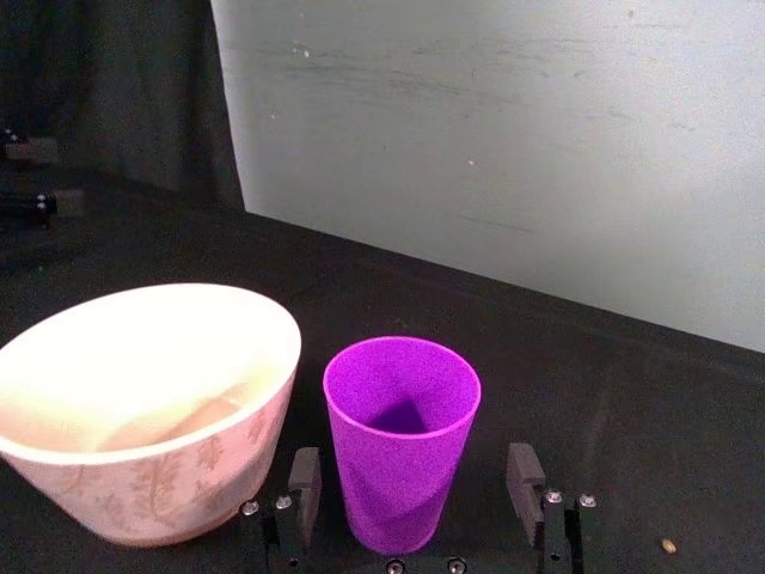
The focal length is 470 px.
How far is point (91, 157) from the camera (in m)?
0.844
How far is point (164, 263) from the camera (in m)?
0.475
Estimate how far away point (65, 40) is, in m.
0.738
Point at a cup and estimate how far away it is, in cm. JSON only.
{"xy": [402, 437], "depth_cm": 16.3}
